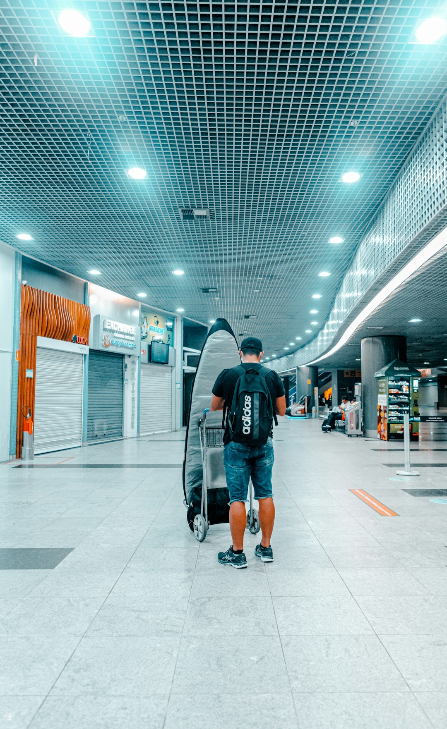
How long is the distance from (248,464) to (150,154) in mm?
4044

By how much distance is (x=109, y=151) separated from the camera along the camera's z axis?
5.55 meters

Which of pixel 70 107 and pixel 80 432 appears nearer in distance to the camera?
pixel 70 107

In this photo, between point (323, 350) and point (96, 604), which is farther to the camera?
point (323, 350)

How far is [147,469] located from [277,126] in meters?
5.33

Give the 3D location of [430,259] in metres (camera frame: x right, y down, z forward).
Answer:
(2.75, -1.40, 6.42)

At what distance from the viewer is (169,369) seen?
16656 mm

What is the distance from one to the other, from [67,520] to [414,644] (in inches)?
129

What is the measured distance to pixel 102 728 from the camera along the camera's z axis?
5.33 ft

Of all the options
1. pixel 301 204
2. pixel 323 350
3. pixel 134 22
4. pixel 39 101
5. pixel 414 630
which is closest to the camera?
pixel 414 630

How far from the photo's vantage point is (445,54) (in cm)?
386

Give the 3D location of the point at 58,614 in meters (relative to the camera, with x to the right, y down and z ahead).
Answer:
(-0.86, 1.30, 2.51)

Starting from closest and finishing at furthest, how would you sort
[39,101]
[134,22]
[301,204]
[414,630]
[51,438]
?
1. [414,630]
2. [134,22]
3. [39,101]
4. [301,204]
5. [51,438]

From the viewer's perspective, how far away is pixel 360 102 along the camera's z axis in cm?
456

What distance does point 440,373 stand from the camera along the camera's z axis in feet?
129

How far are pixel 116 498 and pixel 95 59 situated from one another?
433 centimetres

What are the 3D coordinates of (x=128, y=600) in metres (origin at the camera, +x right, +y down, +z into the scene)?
(-0.53, 1.31, 2.68)

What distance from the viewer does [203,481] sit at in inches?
151

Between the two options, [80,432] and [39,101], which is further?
[80,432]

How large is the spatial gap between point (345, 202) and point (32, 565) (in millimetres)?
6098

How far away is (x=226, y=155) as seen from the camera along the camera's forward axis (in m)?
5.60

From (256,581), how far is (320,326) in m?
17.6

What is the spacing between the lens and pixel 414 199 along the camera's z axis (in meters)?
5.52
